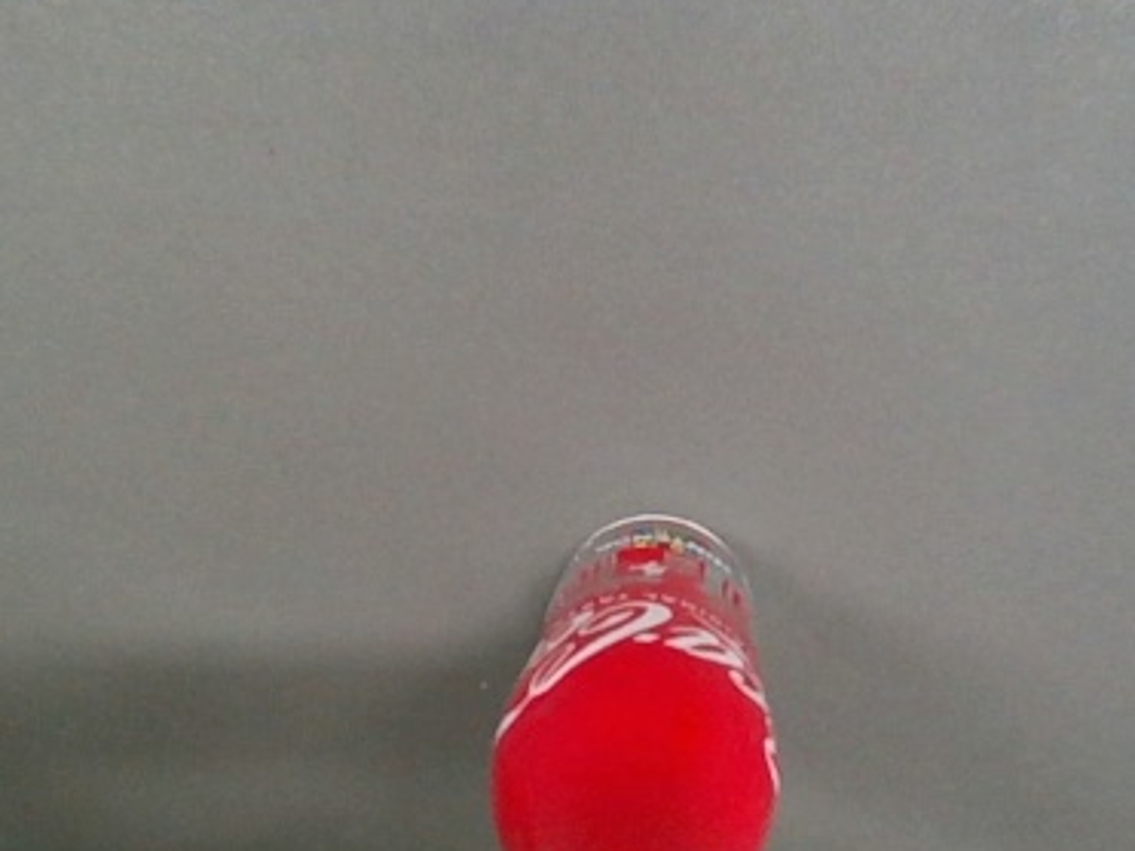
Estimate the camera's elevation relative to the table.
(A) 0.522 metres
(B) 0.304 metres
(B) 0.304 metres
